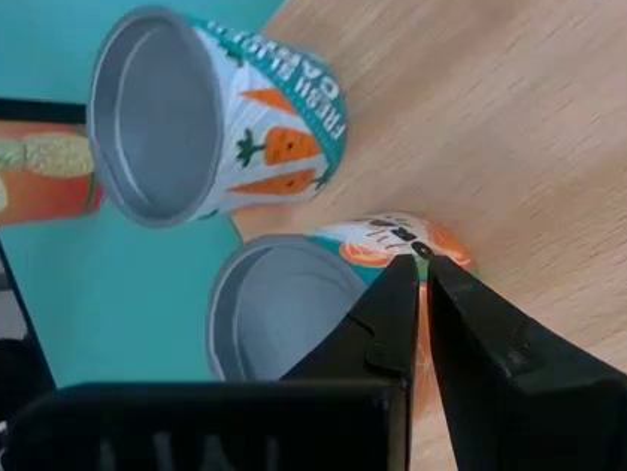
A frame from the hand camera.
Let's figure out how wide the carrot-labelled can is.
5.9 cm.

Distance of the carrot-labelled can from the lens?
14.1 cm.

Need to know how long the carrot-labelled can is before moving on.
8.4 cm.

